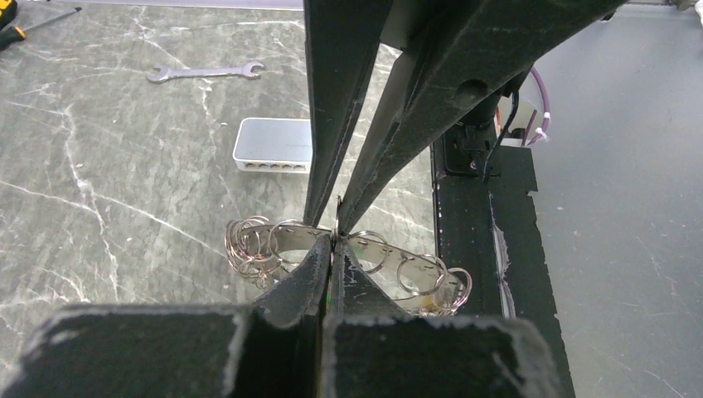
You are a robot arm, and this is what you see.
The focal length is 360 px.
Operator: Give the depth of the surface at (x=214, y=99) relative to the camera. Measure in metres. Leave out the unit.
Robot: 0.511
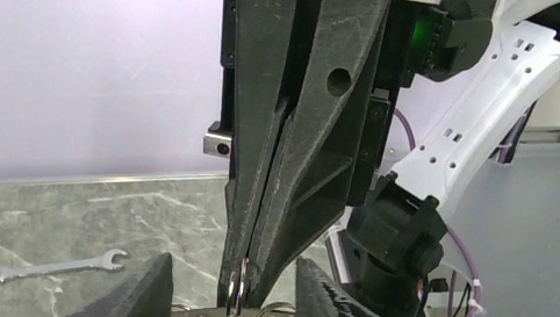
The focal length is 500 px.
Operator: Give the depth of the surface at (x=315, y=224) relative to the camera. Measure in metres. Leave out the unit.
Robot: 0.196
